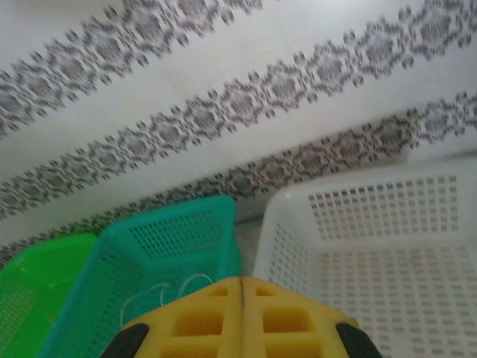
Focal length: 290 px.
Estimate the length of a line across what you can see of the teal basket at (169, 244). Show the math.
Real span: about 29.0 cm
Edges: (57, 318), (234, 215)
Apparent span = sqrt((234 - 57)^2 + (318 - 215)^2) = 205 px
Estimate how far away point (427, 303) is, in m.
0.319
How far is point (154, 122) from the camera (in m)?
0.423
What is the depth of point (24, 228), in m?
0.601
